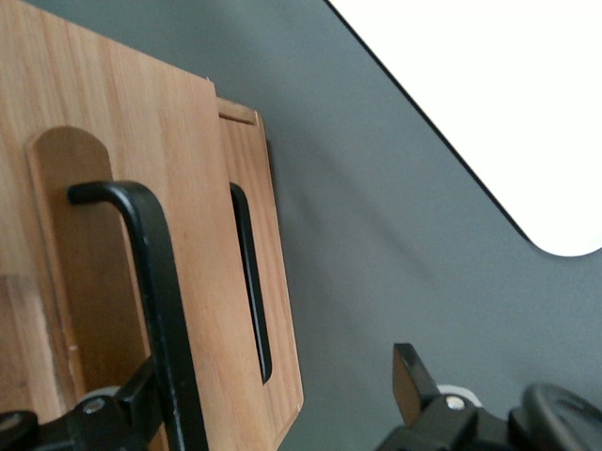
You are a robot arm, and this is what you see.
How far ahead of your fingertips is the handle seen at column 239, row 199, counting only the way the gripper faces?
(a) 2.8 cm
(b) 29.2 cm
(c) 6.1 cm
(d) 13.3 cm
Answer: d
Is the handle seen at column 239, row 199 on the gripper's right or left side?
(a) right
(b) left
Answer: b
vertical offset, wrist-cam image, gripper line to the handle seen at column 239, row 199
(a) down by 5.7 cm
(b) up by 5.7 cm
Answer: b
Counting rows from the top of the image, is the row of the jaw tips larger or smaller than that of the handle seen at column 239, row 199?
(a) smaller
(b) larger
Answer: b
